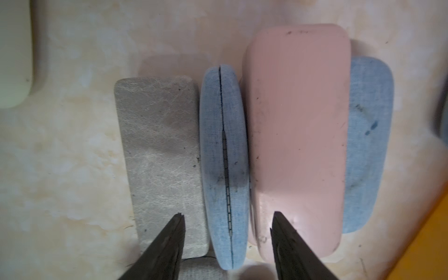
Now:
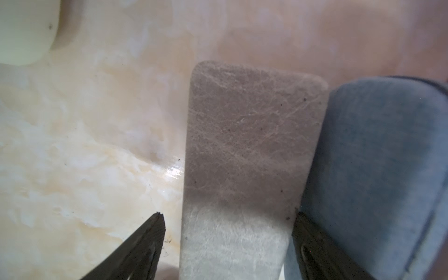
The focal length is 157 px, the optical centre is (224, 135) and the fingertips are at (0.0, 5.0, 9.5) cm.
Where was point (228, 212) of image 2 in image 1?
[155, 170]
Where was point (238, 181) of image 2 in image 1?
[156, 147]
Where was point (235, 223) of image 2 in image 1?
[162, 177]
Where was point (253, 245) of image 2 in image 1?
[179, 191]
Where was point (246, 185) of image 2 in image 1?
[162, 148]
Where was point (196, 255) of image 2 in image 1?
[143, 207]
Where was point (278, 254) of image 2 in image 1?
[197, 195]
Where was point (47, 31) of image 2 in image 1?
[25, 83]
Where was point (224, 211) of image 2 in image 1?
[153, 170]
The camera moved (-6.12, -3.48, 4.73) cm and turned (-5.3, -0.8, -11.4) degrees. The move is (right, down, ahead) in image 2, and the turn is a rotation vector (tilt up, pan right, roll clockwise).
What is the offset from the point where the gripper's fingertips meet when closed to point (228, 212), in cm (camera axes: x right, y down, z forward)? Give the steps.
Match in image 1: (155, 170)
Lens distortion: small
Without the rotation = (155, 170) rotated by (5.3, 0.8, 11.4) degrees = (154, 141)
Disparity in x = 154 - 228 = -74 px
Pixels from centre = 154 - 224 = -70 px
Depth = (focal length × move right - pixels from centre × move ahead) / disparity = (157 × (-6.12) - (-70) × 4.73) / (-74) = (-960.84 - (-331.1)) / (-74) = -629.74 / (-74) = 8.5 cm
Right of the camera ≈ 0.2 cm
Down from the camera ≈ 3.9 cm
Offset = (right, down, depth) - fingertips = (0.2, 3.9, 8.5) - (0.0, 5.0, 9.5) = (0.2, -1.1, -1.0) cm
Would closing now pinch that exact spot? maybe
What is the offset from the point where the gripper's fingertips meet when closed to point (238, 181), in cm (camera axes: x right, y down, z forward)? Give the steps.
Match in image 1: (156, 147)
Lens distortion: small
Without the rotation = (156, 147) rotated by (5.3, 0.8, 11.4) degrees = (159, 119)
Disparity in x = 159 - 238 = -79 px
Pixels from centre = 159 - 224 = -65 px
Depth = (focal length × move right - pixels from centre × move ahead) / disparity = (157 × (-6.12) - (-65) × 4.73) / (-79) = (-960.84 - (-307.45)) / (-79) = -653.39 / (-79) = 8.3 cm
Right of the camera = (x - centre x) × depth / focal length = (238 - 224) × 8.3 / 157 = 0.7 cm
Down from the camera = (y - centre y) × depth / focal length = (181 - 135) × 8.3 / 157 = 2.4 cm
Offset = (right, down, depth) - fingertips = (0.7, 2.4, 8.3) - (0.0, 5.0, 9.5) = (0.7, -2.6, -1.2) cm
Would closing now pinch that exact spot? no
